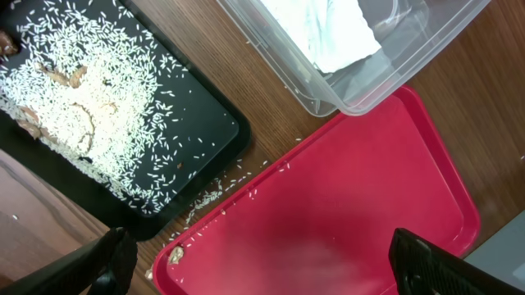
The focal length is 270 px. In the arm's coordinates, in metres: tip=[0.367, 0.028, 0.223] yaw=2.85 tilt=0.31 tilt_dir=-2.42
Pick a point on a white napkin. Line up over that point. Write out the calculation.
White napkin: at (325, 25)
Where the gripper would land: (230, 138)
Offset right in the image ≈ 0.105 m
Offset up in the image ≈ 0.129 m
Image right, in the arm's axes = (cos(yaw), sin(yaw)) = (cos(2.85), sin(2.85)) = (-0.958, 0.287)
Image up, in the arm's axes = (-sin(yaw), cos(yaw)) = (-0.287, -0.958)
Move = offset right × image right + offset up × image up = 0.105 × (-0.958, 0.287) + 0.129 × (-0.287, -0.958) = (-0.138, -0.093) m
Target = tip + move = (0.367, 0.028) + (-0.138, -0.093) = (0.229, -0.065) m
Distance to move = √((-0.138)² + (-0.093)²) = 0.166 m
Lined up before moving (within 0.02 m)? 0.166 ≥ 0.02, so no
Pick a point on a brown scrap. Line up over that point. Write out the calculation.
Brown scrap: at (80, 70)
Where the gripper would land: (230, 138)
Offset right in the image ≈ -0.157 m
Offset up in the image ≈ 0.076 m
Image right, in the arm's axes = (cos(yaw), sin(yaw)) = (cos(2.85), sin(2.85)) = (-0.958, 0.287)
Image up, in the arm's axes = (-sin(yaw), cos(yaw)) = (-0.287, -0.958)
Move = offset right × image right + offset up × image up = -0.157 × (-0.958, 0.287) + 0.076 × (-0.287, -0.958) = (0.129, -0.118) m
Target = tip + move = (0.367, 0.028) + (0.129, -0.118) = (0.496, -0.090) m
Distance to move = √(0.129² + (-0.118)²) = 0.175 m
Lined up before moving (within 0.02 m)? 0.175 ≥ 0.02, so no
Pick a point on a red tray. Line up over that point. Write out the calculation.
Red tray: at (365, 181)
Where the gripper would land: (230, 138)
Offset right in the image ≈ 0.185 m
Offset up in the image ≈ -0.063 m
Image right, in the arm's axes = (cos(yaw), sin(yaw)) = (cos(2.85), sin(2.85)) = (-0.958, 0.287)
Image up, in the arm's axes = (-sin(yaw), cos(yaw)) = (-0.287, -0.958)
Move = offset right × image right + offset up × image up = 0.185 × (-0.958, 0.287) + (-0.063) × (-0.287, -0.958) = (-0.159, 0.113) m
Target = tip + move = (0.367, 0.028) + (-0.159, 0.113) = (0.208, 0.141) m
Distance to move = √((-0.159)² + 0.113²) = 0.195 m
Lined up before moving (within 0.02 m)? 0.195 ≥ 0.02, so no
